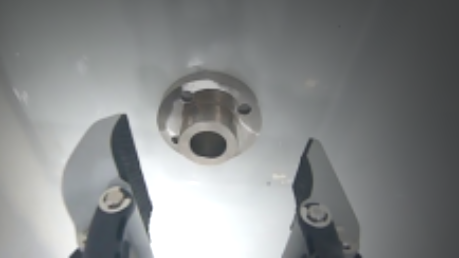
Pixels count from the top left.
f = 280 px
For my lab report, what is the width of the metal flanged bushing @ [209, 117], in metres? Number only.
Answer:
0.053
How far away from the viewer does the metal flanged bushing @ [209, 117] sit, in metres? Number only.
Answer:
0.133
